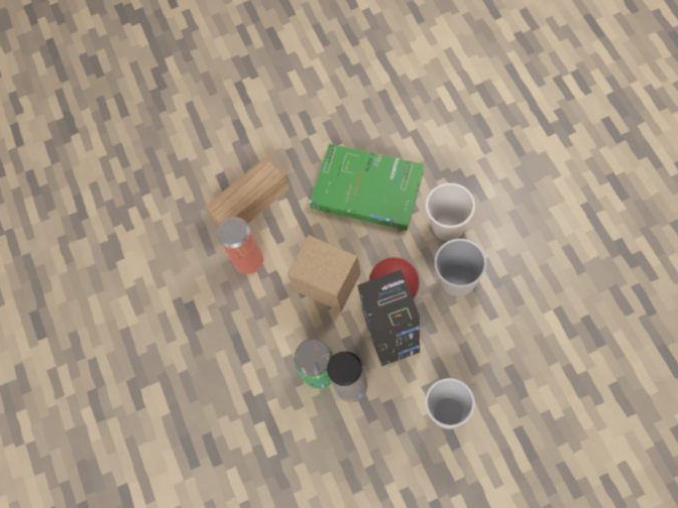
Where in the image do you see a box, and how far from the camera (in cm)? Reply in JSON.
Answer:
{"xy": [390, 316], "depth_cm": 114.3}

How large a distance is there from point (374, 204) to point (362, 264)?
10.8 centimetres

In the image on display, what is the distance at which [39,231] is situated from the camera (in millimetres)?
1485

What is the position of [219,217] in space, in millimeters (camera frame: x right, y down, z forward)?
(-205, -63, 1402)

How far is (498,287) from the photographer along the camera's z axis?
136.4 centimetres

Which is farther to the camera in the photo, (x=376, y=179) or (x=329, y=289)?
(x=376, y=179)

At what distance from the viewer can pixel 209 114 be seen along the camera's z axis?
1540 mm

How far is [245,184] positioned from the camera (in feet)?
4.66

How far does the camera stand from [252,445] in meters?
1.31

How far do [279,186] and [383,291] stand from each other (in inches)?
14.50

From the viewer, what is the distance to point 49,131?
156.0 cm

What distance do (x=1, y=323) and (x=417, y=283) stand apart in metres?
0.72

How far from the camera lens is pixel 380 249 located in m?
1.41

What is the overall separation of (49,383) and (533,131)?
37.38 inches

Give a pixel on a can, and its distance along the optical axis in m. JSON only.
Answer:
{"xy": [240, 245], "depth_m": 1.295}

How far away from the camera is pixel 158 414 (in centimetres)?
134.2

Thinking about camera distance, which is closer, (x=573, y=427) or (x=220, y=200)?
(x=573, y=427)

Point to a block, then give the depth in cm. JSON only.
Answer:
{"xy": [249, 194], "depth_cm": 141.2}

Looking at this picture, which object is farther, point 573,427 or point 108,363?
point 108,363

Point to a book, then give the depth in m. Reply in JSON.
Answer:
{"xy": [367, 186], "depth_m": 1.428}

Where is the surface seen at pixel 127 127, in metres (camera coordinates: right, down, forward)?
(-0.399, -0.239, 1.547)
